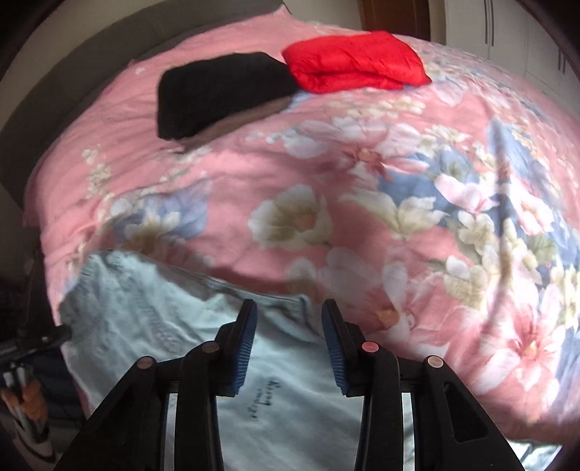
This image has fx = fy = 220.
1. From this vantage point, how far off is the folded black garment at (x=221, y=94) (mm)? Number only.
275
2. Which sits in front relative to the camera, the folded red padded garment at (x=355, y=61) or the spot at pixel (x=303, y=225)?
spot at pixel (x=303, y=225)
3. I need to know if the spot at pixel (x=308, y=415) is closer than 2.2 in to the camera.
no
